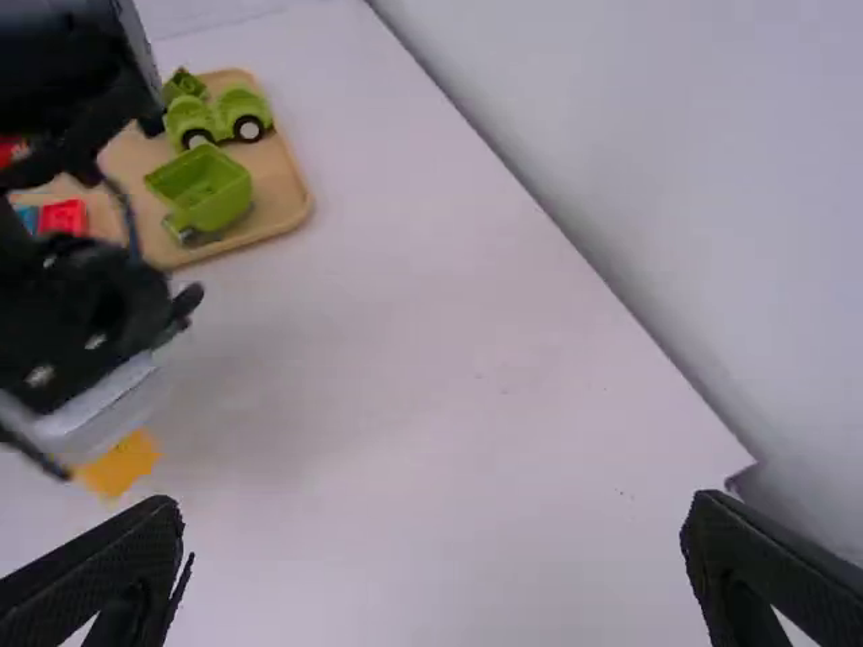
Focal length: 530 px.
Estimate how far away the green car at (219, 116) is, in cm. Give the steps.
Physical size ≈ 9.9 cm
Edge pixels: (164, 123), (270, 111)
Size in the image = √((270 - 164)² + (123 - 111)²) = 107 px
Distance = focal length · physical size / size in the image = 530 · 9.9 / 107 = 49.0 cm
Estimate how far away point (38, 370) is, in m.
0.173
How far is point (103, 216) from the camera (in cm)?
45.7
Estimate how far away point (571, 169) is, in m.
0.442
